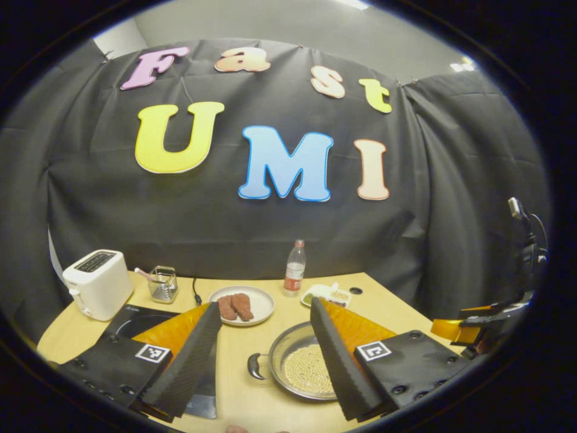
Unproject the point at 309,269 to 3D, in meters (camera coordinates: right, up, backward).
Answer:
(0.094, -0.250, -0.778)

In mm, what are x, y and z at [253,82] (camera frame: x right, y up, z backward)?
(-113, 602, -573)

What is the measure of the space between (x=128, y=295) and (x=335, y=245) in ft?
2.689

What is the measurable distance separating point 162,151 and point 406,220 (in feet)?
3.663

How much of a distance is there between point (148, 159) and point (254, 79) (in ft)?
1.804

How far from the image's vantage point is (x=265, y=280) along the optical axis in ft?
2.393

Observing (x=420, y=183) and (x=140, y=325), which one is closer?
(x=140, y=325)

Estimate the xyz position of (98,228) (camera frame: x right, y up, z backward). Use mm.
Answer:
(-780, -54, -496)

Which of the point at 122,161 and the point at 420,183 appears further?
the point at 420,183

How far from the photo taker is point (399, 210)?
0.820 meters

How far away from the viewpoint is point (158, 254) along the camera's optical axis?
1.998 feet

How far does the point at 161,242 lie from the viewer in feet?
1.980

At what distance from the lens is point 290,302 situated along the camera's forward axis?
59.1 cm

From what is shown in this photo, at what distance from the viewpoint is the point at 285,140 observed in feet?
2.118

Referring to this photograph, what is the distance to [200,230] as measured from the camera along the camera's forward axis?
25.02 inches

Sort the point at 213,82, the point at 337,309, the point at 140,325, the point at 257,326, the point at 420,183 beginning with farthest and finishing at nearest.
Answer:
the point at 420,183 → the point at 213,82 → the point at 257,326 → the point at 140,325 → the point at 337,309

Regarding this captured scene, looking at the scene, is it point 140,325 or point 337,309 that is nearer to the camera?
point 337,309

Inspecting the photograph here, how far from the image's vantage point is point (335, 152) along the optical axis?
0.697 metres

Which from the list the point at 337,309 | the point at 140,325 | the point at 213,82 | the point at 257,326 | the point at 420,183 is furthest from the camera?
the point at 420,183

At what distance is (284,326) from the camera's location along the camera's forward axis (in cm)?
46.3

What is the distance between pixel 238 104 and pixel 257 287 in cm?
78.1

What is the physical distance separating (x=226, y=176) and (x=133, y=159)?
0.378m

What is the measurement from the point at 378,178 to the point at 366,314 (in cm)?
61.1
